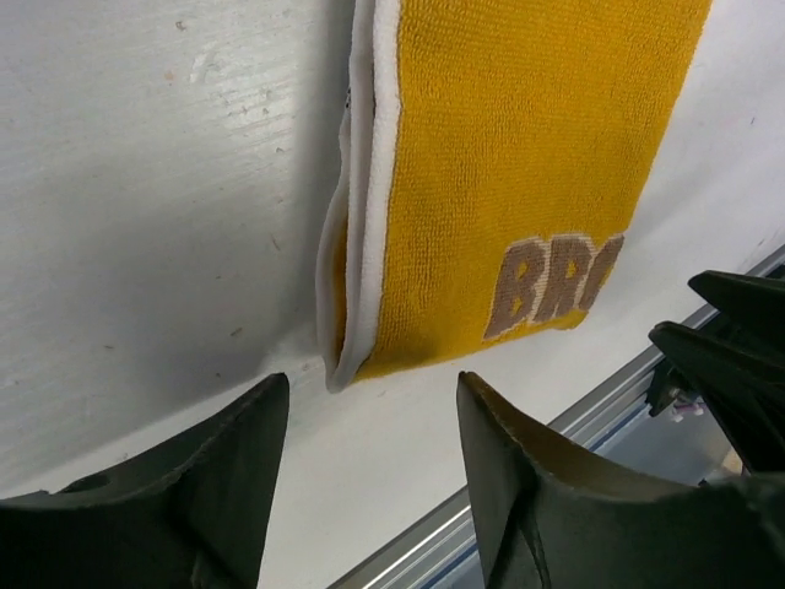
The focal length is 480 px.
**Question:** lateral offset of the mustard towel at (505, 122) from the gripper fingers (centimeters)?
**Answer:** Estimate: 3.8 cm to the right.

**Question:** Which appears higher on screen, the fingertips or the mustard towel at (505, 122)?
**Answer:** In the picture, the mustard towel at (505, 122) appears higher than the fingertips.

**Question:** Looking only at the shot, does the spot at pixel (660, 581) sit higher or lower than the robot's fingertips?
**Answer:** The spot at pixel (660, 581) is lower in the shot.

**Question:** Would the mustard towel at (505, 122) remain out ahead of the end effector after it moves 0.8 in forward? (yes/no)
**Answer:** yes

